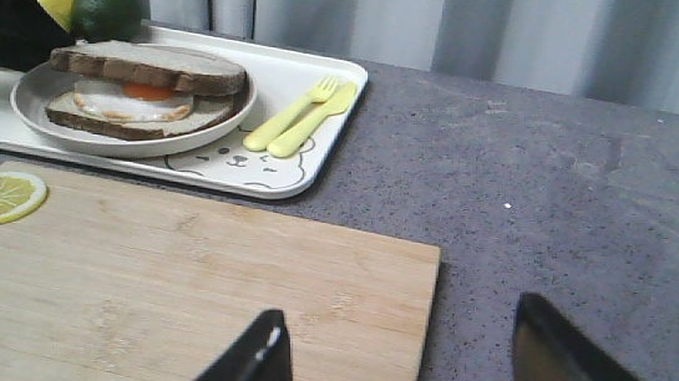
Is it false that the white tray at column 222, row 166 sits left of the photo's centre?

no

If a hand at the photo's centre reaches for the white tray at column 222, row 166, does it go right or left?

left

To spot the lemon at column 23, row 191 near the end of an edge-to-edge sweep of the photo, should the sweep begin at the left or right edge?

right

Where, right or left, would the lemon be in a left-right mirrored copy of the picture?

right

